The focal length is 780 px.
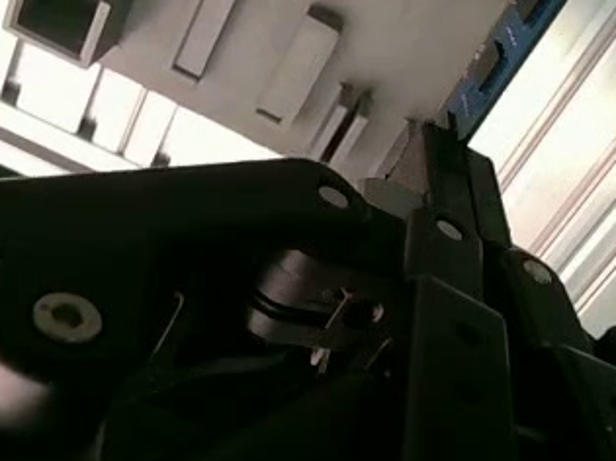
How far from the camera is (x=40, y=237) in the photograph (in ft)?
0.275

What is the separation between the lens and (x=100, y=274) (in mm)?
82

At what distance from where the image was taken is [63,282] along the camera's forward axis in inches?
3.14

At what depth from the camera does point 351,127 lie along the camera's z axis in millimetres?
355

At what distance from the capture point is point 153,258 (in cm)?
8.8

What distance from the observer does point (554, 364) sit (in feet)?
0.321

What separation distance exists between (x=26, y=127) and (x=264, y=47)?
137 mm

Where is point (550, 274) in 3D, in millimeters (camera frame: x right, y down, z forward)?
(41, 7, 126)

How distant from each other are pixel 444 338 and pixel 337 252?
0.025 metres

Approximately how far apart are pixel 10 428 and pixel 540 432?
6.0 centimetres

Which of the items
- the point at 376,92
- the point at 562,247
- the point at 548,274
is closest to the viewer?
the point at 548,274

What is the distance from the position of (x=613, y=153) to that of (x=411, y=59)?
0.371 feet

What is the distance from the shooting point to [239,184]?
0.107m

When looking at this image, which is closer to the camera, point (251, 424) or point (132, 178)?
point (251, 424)

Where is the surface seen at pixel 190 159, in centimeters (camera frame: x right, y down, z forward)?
(-6.0, -3.7, 40.9)

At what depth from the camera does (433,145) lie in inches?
6.00

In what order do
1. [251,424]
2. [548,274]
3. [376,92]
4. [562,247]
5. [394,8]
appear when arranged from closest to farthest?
[251,424]
[548,274]
[394,8]
[376,92]
[562,247]

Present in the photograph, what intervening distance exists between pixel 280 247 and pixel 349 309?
0.014m

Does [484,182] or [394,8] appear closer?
[484,182]

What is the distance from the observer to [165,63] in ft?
1.205

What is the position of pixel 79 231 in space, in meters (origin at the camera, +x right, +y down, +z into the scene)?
(-0.024, 0.000, 0.087)

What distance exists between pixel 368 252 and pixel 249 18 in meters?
0.266

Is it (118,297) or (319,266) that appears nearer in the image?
(118,297)
